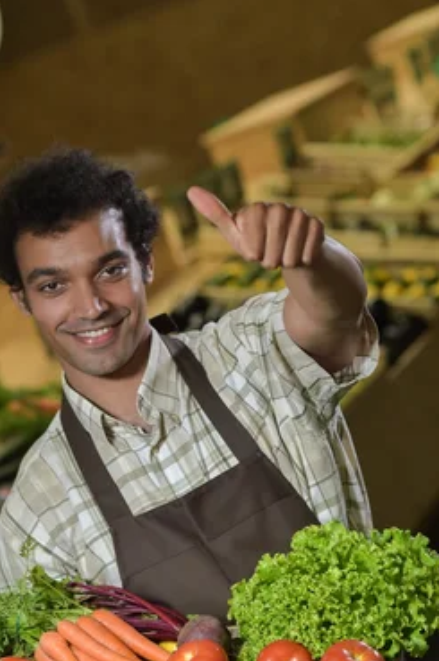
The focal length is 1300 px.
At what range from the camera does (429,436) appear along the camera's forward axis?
5.35 meters

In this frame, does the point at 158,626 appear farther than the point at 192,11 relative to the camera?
No

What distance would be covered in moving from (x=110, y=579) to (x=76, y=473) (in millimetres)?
210

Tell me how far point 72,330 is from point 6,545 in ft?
1.48

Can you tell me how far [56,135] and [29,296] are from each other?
886 centimetres

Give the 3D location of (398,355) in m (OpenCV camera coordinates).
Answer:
(0.74, 0.10, 5.33)

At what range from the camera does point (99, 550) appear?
2.39 meters

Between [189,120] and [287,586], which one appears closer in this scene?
[287,586]

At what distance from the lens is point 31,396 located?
520 cm

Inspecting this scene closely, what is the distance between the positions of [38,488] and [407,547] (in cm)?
70

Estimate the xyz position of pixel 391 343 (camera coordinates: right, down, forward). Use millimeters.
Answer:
(705, 52, 5320)

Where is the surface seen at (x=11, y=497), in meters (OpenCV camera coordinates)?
(-0.39, 0.32, 2.44)

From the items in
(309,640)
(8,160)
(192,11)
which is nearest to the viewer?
(309,640)

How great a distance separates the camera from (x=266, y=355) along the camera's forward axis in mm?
2401

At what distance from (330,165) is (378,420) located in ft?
7.39

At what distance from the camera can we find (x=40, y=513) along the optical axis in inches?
94.1

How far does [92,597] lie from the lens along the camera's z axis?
2361 mm

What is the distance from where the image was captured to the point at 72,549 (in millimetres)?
2415

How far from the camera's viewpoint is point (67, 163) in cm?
238

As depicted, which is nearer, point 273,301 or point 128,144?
point 273,301

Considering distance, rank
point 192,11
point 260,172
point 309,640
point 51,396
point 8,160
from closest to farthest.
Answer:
1. point 309,640
2. point 51,396
3. point 260,172
4. point 8,160
5. point 192,11

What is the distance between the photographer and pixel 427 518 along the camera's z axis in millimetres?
5372

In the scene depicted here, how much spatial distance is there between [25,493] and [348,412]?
99.7 inches
